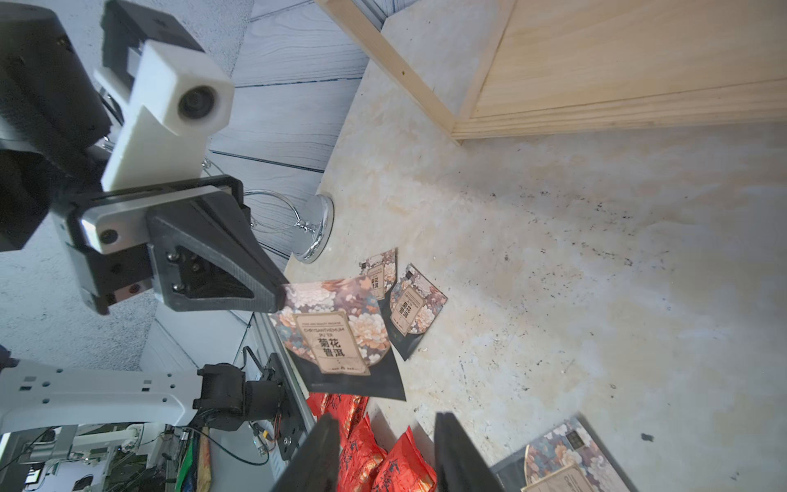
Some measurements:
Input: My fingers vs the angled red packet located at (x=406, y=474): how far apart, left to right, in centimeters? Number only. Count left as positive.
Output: -1.6
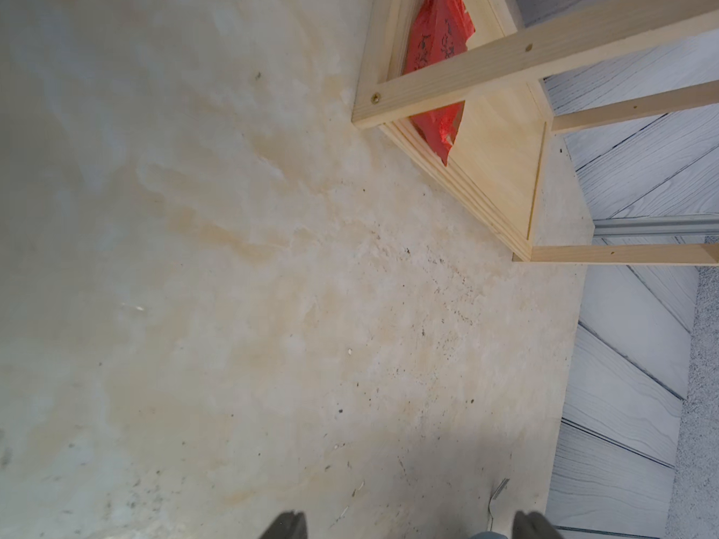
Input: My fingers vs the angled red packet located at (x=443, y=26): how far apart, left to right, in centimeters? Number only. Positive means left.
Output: -2.8
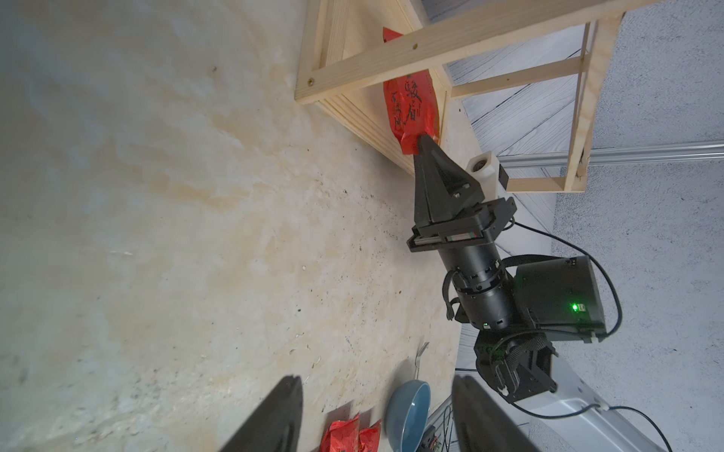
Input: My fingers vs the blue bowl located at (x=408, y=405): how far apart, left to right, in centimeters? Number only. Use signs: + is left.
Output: -6.1
